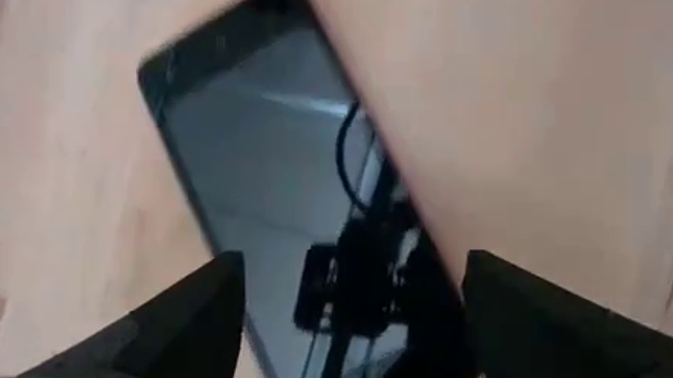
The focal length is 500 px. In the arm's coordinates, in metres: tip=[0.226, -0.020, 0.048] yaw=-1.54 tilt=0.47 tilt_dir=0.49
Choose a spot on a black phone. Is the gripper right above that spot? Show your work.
Black phone: at (280, 182)
Spot straight below the gripper: (384, 254)
Gap right in the image: about -0.037 m
Gap up in the image: about 0.026 m
Image right, in the arm's axes = (cos(yaw), sin(yaw)) = (cos(-1.54), sin(-1.54)) = (0.031, -1.000)
Image up, in the arm's axes = (-sin(yaw), cos(yaw)) = (1.000, 0.031)
Move = gap right * image right + gap up * image up = -0.037 * (0.031, -1.000) + 0.026 * (1.000, 0.031) = (0.025, 0.038) m
Target = tip + move = (0.226, -0.020) + (0.025, 0.038) = (0.251, 0.018) m
Length of the move = sqrt(0.025^2 + 0.038^2) = 0.045 m
Lined up (within 0.02 m)? 0.045 >= 0.02, so no
